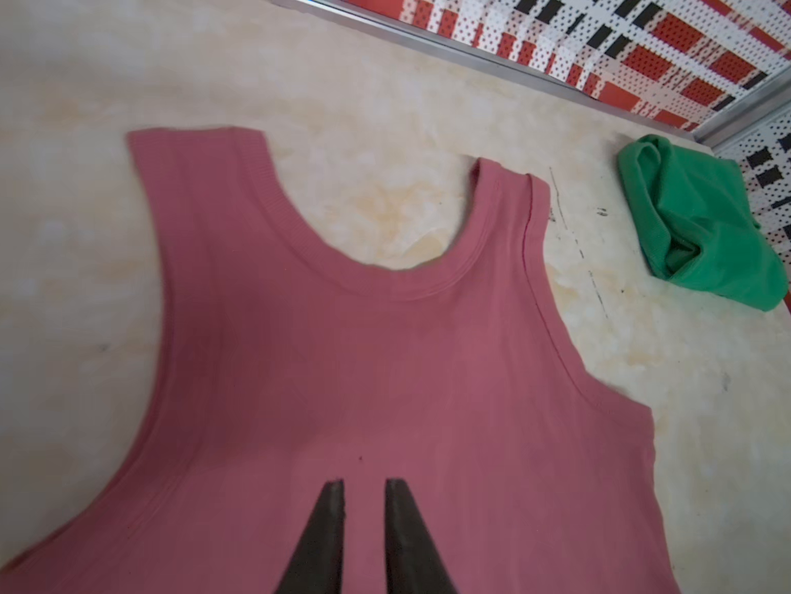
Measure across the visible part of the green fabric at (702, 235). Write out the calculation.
Real span ≈ 17.3 cm
Edges: (657, 136), (731, 298)
Span in pixels = sqrt((731 - 657)^2 + (298 - 136)^2) = 178 px
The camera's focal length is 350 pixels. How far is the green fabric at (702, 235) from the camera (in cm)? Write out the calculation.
Distance = focal length * real span / span in pixels = 350 * 17.3 / 178 = 34.0 cm
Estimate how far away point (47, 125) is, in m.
0.183
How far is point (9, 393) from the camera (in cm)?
14.5
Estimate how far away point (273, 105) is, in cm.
24.1
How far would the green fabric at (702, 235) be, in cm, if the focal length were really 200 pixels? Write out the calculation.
Distance = focal length * real span / span in pixels = 200 * 17.3 / 178 = 19.4 cm
